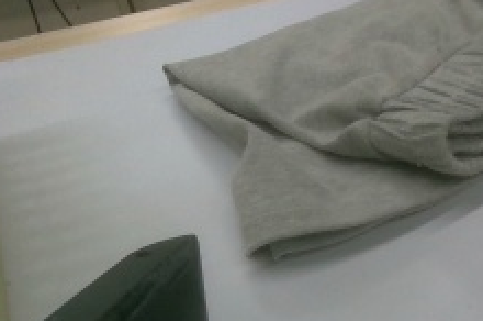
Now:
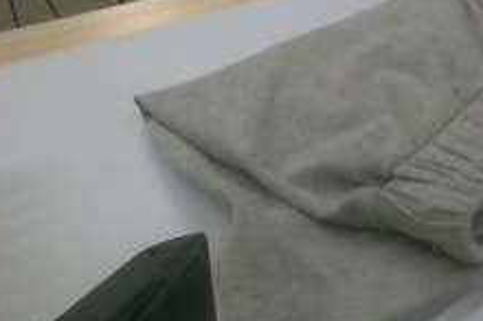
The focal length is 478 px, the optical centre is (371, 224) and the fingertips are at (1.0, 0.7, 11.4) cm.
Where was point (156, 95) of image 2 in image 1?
[182, 64]
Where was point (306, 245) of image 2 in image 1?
[310, 169]
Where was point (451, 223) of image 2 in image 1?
[429, 134]
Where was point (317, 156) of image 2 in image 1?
[319, 102]
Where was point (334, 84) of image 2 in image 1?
[335, 52]
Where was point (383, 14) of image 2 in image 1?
[378, 1]
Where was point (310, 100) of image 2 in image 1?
[314, 64]
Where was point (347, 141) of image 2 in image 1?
[345, 88]
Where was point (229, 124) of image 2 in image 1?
[244, 82]
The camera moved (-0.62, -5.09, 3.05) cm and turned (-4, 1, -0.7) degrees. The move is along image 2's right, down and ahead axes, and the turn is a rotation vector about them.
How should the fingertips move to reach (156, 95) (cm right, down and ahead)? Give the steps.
In image 1: (182, 64)
Lens distortion: small
Corrected for the turn = (182, 64) rotated by (4, -1, 0.7) degrees = (169, 22)
Parallax in y = 22 - 95 = -73 px
Pixels from centre = 22 - 224 = -202 px
Depth = (focal length * move down - pixels from centre * move ahead) / parallax = (478 * (-5.09) - (-202) * 3.05) / (-73) = (-2433.02 - (-616.1)) / (-73) = -1816.92 / (-73) = 24.9 cm
Right of the camera = (x - centre x) * depth / focal length = (156 - 371) * 24.9 / 478 = -11.2 cm
Down from the camera = (y - centre y) * depth / focal length = (95 - 224) * 24.9 / 478 = -6.7 cm
From the fingertips = (right, down, depth) - fingertips = (-11.2, -6.7, 24.9) - (1.0, 0.7, 11.4) = (-12.2, -7.4, 13.5) cm
Between the fingers? no
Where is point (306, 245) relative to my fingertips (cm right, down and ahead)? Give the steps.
In image 1: (310, 169)
Lens distortion: small
Corrected for the turn = (310, 169) rotated by (4, -1, 0.7) degrees = (302, 134)
Parallax in y = 134 - 245 = -111 px
Pixels from centre = 134 - 224 = -90 px
Depth = (focal length * move down - pixels from centre * move ahead) / parallax = (478 * (-5.09) - (-90) * 3.05) / (-111) = (-2433.02 - (-274.5)) / (-111) = -2158.52 / (-111) = 19.4 cm
Right of the camera = (x - centre x) * depth / focal length = (306 - 371) * 19.4 / 478 = -2.6 cm
Down from the camera = (y - centre y) * depth / focal length = (245 - 224) * 19.4 / 478 = 0.9 cm
From the fingertips = (right, down, depth) - fingertips = (-2.6, 0.9, 19.4) - (1.0, 0.7, 11.4) = (-3.6, 0.2, 8.0) cm
Between the fingers? no
